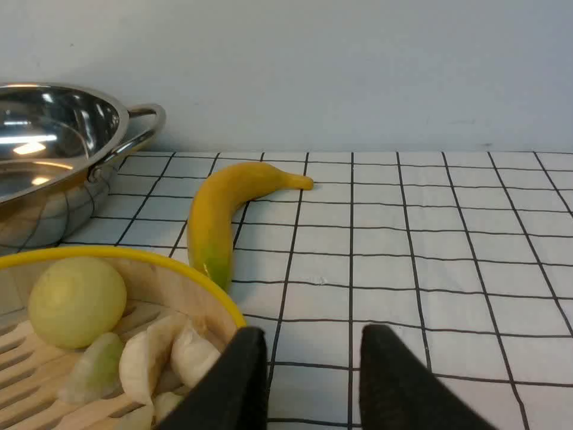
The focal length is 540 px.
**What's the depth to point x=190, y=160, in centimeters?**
~56.7cm

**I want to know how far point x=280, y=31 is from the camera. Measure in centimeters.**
~51.1cm

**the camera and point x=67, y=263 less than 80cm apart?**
yes

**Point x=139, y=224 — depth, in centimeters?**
~46.8cm

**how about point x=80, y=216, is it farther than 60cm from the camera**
no

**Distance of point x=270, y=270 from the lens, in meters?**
~0.408m

